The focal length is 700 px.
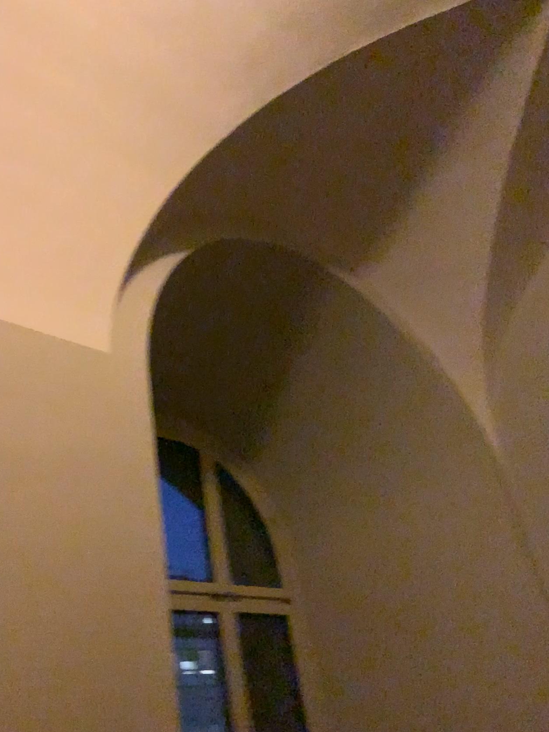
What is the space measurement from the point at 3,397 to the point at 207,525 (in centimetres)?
245

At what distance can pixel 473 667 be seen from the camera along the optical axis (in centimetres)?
355

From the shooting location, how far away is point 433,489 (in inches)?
159

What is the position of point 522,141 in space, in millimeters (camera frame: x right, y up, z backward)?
(1279, 1155, -3633)

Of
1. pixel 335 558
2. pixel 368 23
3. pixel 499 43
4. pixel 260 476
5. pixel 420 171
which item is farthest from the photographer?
pixel 260 476

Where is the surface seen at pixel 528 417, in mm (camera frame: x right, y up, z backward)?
(1440, -293, -3962)

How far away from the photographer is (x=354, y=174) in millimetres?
3605

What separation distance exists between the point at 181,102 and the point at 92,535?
1644mm

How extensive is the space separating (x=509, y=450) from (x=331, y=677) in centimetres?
165

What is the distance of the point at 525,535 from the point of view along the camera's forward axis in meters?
3.69

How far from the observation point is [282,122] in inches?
122

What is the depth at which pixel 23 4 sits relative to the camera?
2.25 meters

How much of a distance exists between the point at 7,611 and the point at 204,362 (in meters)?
2.55

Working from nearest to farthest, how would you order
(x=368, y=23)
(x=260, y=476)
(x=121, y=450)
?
1. (x=121, y=450)
2. (x=368, y=23)
3. (x=260, y=476)

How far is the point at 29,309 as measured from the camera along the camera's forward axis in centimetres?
219

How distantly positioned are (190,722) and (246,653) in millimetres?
575

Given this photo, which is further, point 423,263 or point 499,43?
point 423,263

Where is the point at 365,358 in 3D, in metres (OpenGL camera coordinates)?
(0.54, 0.04, -4.18)

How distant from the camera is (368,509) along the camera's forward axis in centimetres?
423

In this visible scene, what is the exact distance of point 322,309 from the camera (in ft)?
13.2

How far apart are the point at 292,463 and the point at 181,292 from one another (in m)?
1.53

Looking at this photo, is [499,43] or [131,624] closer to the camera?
[131,624]

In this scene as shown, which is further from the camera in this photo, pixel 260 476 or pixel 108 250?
pixel 260 476
